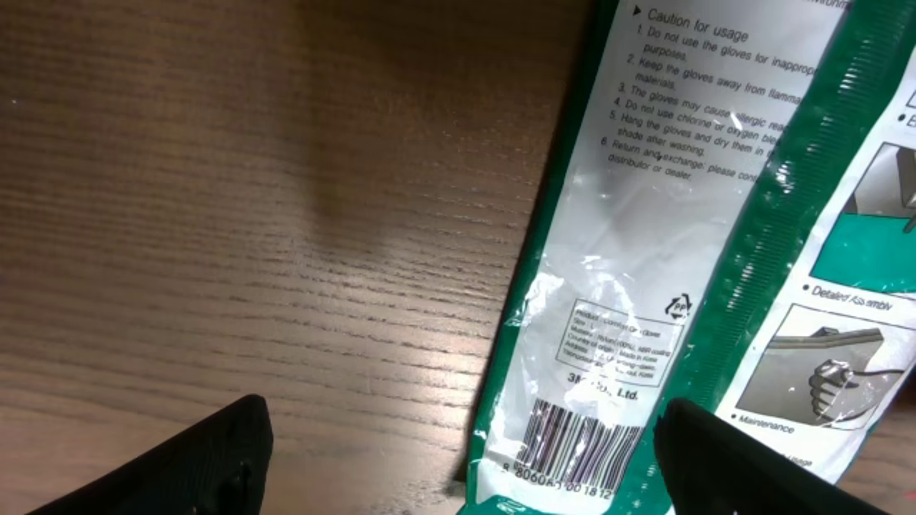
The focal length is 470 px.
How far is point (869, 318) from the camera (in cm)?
13.4
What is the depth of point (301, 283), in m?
0.143
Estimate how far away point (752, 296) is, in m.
0.132
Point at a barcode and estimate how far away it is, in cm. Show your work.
Location: (577, 451)
Opposite edges: (526, 434), (626, 462)
Apparent size = √((626 - 526)² + (462 - 434)²) = 104 px
Physical size ≈ 3.4 cm
Depth = focal length × physical size / apparent size = 470 × 3.4 / 104 = 15.4 cm
